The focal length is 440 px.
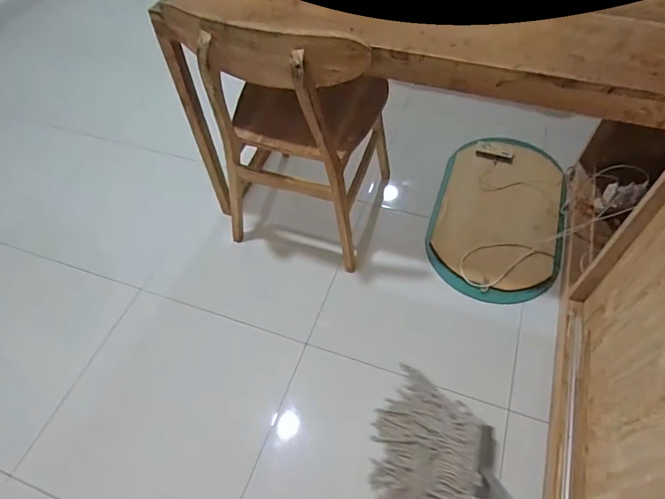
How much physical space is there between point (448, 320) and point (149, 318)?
3.205 feet

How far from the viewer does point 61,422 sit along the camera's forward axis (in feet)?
4.350

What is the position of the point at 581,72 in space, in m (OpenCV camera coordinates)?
(0.483, -0.343, 0.860)

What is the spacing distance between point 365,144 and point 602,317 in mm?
825

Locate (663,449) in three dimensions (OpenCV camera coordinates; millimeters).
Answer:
(542, 327, 725)

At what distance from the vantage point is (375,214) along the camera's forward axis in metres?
1.651

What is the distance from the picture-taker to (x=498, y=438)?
46.28 inches

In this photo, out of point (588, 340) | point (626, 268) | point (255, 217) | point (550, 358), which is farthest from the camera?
point (255, 217)

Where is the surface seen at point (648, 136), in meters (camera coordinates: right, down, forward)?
(1.012, -0.361, 1.421)

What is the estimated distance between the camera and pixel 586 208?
148.3 centimetres

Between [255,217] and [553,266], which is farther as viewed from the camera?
[255,217]

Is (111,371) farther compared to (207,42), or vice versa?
(111,371)

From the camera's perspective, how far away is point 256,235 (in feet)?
5.512

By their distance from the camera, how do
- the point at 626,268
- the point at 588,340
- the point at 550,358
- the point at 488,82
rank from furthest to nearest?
the point at 550,358
the point at 588,340
the point at 626,268
the point at 488,82

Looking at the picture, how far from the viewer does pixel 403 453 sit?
1.142 meters

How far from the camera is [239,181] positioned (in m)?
1.404

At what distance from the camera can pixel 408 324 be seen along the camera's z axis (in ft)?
4.761

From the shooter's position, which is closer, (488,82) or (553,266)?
(488,82)

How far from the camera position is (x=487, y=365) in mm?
1324

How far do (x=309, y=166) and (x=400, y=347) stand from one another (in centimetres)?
77.7

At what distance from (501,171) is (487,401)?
2.919ft

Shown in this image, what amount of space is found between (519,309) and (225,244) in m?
1.018

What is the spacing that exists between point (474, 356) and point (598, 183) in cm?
72.6
